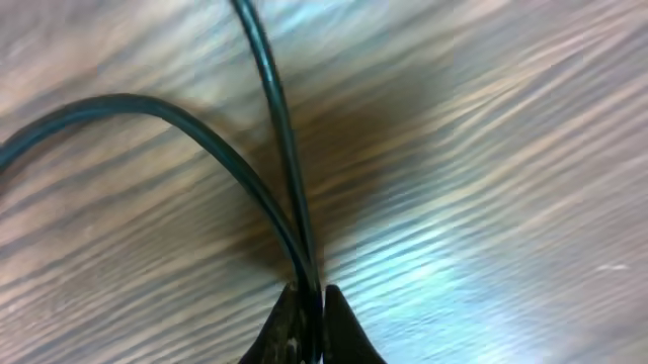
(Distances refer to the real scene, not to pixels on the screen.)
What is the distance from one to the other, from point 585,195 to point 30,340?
18.3cm

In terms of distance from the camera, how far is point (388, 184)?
9.7 centimetres

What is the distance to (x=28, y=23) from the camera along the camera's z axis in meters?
0.083

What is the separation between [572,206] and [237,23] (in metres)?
0.111

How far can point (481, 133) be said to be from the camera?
9.4 cm

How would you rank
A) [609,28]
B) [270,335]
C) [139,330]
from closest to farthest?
[270,335], [609,28], [139,330]

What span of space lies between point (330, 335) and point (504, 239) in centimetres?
6.8

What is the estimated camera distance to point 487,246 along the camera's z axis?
10.3 centimetres

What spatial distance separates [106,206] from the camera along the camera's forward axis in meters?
0.096

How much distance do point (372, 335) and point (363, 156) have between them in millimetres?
61

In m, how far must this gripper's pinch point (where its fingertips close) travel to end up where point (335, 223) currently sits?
0.023

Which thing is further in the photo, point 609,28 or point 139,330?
point 139,330

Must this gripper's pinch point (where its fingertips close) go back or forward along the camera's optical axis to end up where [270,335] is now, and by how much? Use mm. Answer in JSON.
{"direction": "back", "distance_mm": 30}

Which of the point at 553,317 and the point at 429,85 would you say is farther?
the point at 553,317

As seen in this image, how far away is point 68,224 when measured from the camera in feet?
0.320

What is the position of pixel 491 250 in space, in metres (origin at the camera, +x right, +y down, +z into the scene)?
(0.054, 0.022, 0.103)

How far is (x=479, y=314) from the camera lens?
10.9 cm

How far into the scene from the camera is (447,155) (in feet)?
0.311

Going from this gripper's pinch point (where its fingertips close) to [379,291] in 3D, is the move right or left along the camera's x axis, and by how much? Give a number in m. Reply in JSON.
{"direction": "right", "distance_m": 0.019}

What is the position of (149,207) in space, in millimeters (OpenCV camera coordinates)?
(-51, 8, 97)

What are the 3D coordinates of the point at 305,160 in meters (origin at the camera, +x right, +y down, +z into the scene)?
(-0.005, -0.006, 0.094)

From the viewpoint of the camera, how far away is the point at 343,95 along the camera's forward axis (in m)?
0.090

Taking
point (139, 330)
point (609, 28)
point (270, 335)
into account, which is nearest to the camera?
point (270, 335)

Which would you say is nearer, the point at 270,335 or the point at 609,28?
the point at 270,335

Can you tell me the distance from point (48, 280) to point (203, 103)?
0.250ft

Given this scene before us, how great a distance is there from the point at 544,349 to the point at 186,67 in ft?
0.482

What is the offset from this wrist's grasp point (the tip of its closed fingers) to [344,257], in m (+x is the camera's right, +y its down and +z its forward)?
(0.008, -0.011, 0.008)
